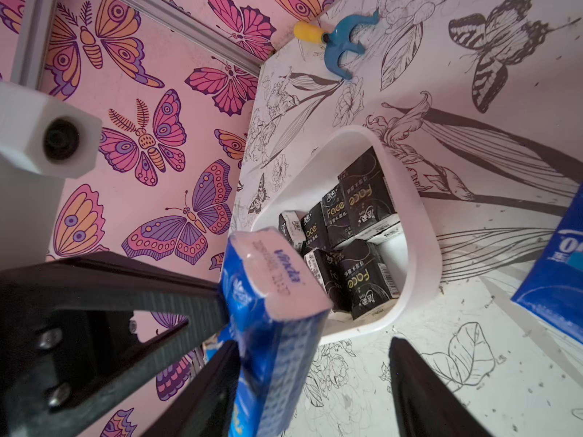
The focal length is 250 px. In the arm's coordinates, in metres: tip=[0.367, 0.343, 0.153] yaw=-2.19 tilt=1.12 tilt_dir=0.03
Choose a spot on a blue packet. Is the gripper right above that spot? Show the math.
Blue packet: pixel (273, 303)
Spot straight below the gripper: (316, 354)
Error right in the picture ≈ 0.012 m (measured parallel to the ground, though from here the point appears left of the landing spot)
Error up in the picture ≈ 0.017 m
Picture right, in the arm's axes = (cos(yaw), sin(yaw)) = (cos(-2.19), sin(-2.19)) = (-0.580, -0.814)
Picture up, in the arm's axes = (-sin(yaw), cos(yaw)) = (0.814, -0.580)
Move = error right · picture right + error up · picture up = 0.012 · (-0.580, -0.814) + 0.017 · (0.814, -0.580) = (0.007, -0.020) m
New position = tip + move = (0.367, 0.343) + (0.007, -0.020) = (0.374, 0.323) m
Length of the move = √(0.007² + (-0.020)²) = 0.021 m
Lined up (within 0.02 m)? 0.021 ≥ 0.02, so no
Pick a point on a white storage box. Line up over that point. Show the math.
White storage box: pixel (425, 243)
Spot straight below the gripper: (316, 354)
Error right in the picture ≈ -0.001 m
Error up in the picture ≈ 0.056 m
Picture right, in the arm's axes = (cos(yaw), sin(yaw)) = (cos(-2.19), sin(-2.19)) = (-0.580, -0.814)
Picture up, in the arm's axes = (-sin(yaw), cos(yaw)) = (0.814, -0.580)
Move = error right · picture right + error up · picture up = -0.001 · (-0.580, -0.814) + 0.056 · (0.814, -0.580) = (0.046, -0.032) m
New position = tip + move = (0.367, 0.343) + (0.046, -0.032) = (0.413, 0.311) m
Length of the move = √(0.046² + (-0.032)²) = 0.056 m
Already lined up (within 0.02 m)? 0.056 ≥ 0.02, so no
